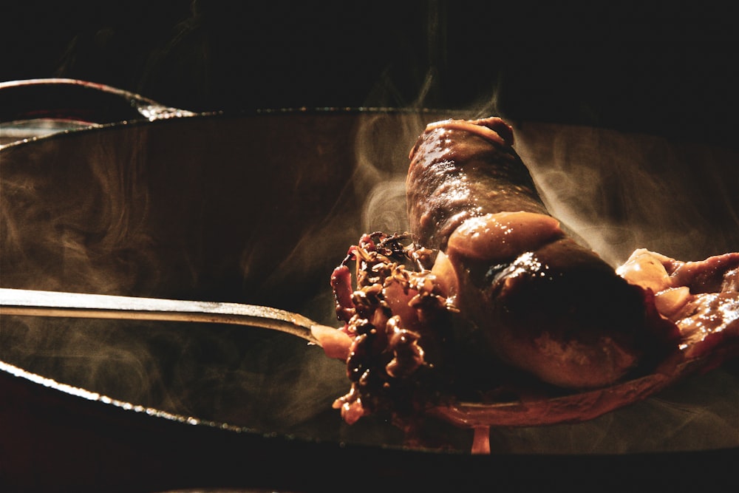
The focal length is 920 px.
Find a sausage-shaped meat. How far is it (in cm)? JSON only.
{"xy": [524, 264], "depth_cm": 27.5}
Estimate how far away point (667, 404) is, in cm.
36.9
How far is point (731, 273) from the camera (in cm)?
31.1
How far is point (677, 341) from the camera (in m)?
0.284
